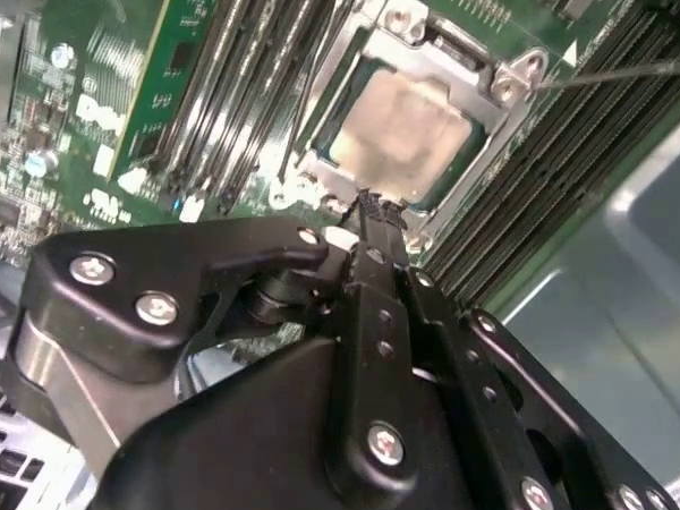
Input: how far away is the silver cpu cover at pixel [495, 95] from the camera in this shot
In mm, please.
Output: around 161 millimeters
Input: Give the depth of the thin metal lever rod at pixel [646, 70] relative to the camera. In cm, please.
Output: around 15.7 centimeters
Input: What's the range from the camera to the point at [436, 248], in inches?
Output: around 7.9 inches
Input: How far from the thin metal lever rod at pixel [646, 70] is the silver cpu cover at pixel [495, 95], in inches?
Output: around 2.1 inches
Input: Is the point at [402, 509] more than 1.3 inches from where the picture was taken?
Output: yes
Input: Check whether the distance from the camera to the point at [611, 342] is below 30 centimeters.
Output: yes
